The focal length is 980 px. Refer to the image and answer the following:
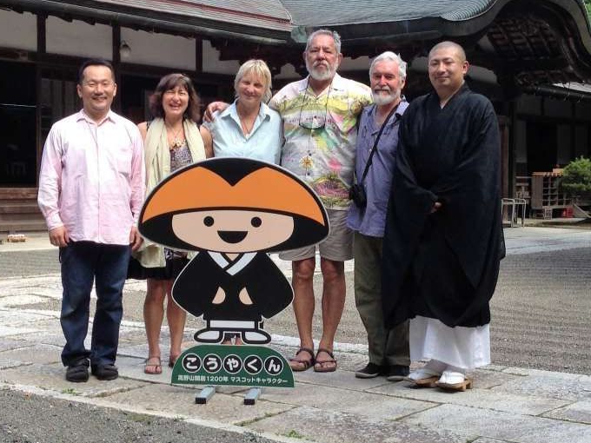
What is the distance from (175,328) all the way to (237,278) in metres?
0.81

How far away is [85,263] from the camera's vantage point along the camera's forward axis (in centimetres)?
545

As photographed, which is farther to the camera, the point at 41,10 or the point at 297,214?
the point at 41,10

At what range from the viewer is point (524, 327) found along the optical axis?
7739 mm

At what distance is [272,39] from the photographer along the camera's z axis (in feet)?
50.0

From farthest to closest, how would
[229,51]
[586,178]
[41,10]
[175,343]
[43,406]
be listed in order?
[586,178] > [229,51] > [41,10] > [175,343] > [43,406]

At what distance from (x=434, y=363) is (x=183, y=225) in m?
1.53

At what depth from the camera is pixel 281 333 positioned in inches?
285

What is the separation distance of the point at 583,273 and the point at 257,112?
7241 millimetres

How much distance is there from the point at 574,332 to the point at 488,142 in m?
2.98

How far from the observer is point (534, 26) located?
17315mm

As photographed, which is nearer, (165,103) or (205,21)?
(165,103)

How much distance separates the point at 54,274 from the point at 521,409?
692 cm

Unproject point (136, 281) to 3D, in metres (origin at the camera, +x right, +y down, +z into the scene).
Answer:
(-1.66, 0.63, 10.21)

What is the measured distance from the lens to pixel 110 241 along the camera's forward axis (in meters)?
5.32

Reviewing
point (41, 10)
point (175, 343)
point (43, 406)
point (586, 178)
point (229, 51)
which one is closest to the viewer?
point (43, 406)

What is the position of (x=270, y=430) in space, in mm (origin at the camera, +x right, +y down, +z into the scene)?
(-110, 926, 4332)

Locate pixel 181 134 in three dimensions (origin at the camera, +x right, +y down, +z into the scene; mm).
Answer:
(-656, -502, 5619)

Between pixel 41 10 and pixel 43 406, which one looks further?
pixel 41 10

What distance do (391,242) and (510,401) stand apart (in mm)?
1031

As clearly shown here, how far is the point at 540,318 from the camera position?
823 cm

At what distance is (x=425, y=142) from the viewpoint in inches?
202

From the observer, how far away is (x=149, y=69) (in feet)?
51.0
